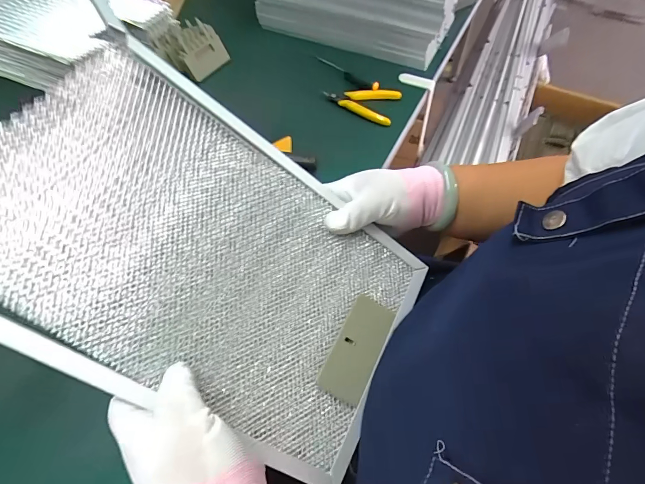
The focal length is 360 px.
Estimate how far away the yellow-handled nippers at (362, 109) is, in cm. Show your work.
Edge pixels: (322, 95), (401, 95)
Real size ≈ 12.7 cm
Size in the image = 401 - 322 = 79 px
Distance = focal length × real size / size in the image = 360 × 12.7 / 79 = 57.9 cm
